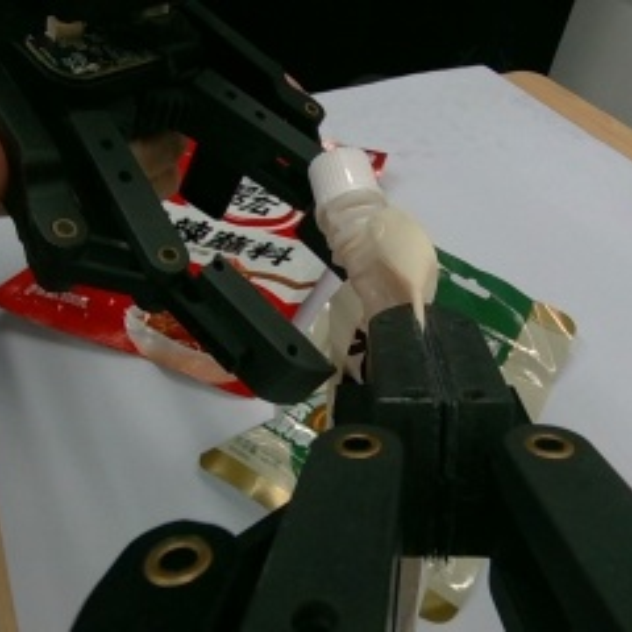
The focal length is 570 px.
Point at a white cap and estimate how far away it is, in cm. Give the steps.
Pixel: (338, 172)
Edges: (312, 180), (372, 170)
Apparent size = √((372 − 312)² + (180 − 170)²) = 61 px
Actual size ≈ 1.8 cm
Distance = focal length × actual size / apparent size = 570 × 1.8 / 61 = 16.8 cm
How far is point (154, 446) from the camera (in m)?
0.26
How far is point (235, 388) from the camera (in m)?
0.28
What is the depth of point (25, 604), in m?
0.21
